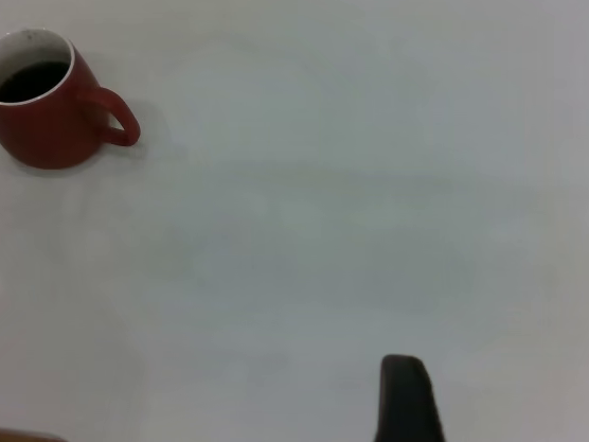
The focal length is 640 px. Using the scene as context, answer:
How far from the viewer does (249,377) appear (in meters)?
0.476

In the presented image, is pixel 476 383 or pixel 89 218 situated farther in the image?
pixel 89 218

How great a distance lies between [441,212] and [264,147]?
0.166 metres

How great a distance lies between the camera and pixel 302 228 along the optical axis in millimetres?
540

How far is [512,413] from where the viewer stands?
46.6 cm

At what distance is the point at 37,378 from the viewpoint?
47.5cm

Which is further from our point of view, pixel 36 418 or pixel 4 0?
pixel 4 0

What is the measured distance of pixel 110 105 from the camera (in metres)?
0.523

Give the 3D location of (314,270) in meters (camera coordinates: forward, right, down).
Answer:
(0.521, 0.016, 0.040)

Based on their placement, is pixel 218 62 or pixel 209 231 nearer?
pixel 209 231

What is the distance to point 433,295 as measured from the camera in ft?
1.677

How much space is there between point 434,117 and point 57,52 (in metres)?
0.335

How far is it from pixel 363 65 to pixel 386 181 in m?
0.137

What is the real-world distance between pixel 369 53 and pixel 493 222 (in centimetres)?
21.3

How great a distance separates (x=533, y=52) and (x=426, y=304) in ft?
0.982

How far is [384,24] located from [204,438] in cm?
43.6

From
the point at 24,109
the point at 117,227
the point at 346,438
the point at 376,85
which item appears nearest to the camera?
the point at 346,438

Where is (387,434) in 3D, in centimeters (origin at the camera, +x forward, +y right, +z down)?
(9.6, 1.4, 3.2)

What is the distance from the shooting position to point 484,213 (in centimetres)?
54.9

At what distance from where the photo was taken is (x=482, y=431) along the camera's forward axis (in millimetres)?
459

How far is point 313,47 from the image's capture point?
2.114 feet

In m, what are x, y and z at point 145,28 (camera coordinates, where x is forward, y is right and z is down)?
(0.654, -0.150, -0.195)

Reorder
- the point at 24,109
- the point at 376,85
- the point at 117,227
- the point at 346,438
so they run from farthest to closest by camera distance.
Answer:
the point at 376,85
the point at 117,227
the point at 24,109
the point at 346,438
